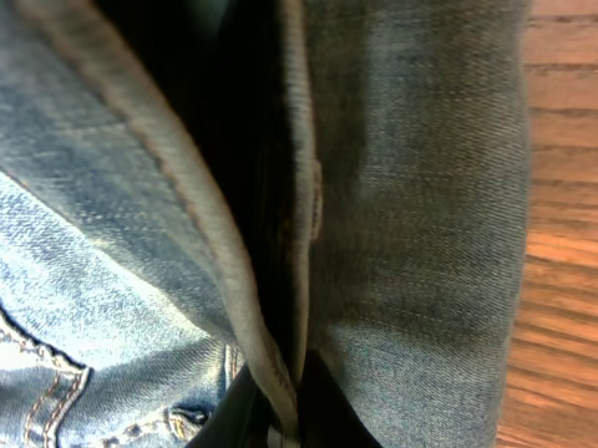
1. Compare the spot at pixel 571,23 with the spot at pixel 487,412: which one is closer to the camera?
the spot at pixel 571,23
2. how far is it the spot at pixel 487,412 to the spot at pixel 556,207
roughly 63 mm
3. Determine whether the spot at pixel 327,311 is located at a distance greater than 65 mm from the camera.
yes
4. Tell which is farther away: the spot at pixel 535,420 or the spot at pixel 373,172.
the spot at pixel 535,420
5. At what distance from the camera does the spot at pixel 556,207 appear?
roughly 100 mm
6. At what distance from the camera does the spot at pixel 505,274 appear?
roughly 104 mm
